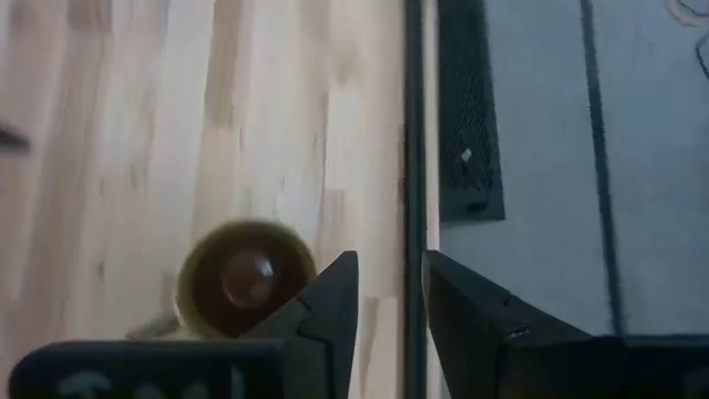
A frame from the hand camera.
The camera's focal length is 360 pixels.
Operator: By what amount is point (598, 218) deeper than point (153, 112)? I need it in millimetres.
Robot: Roughly 1361 mm farther from the camera.
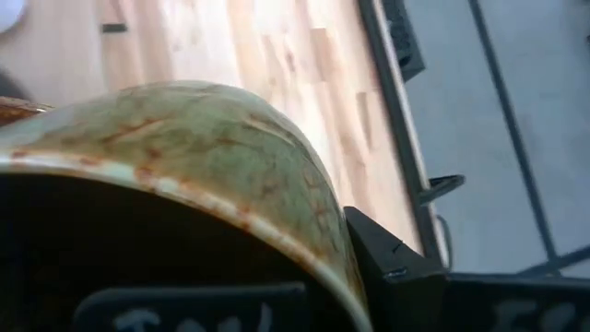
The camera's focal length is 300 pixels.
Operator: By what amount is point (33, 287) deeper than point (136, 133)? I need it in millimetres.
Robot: Roughly 48 mm farther from the camera.
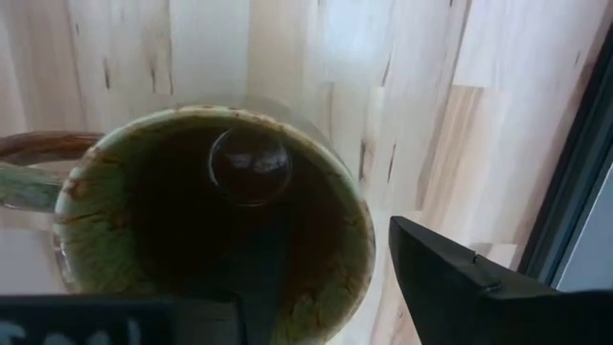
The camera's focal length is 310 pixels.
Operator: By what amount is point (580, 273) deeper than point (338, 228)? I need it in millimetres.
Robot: Roughly 131 mm farther from the camera.
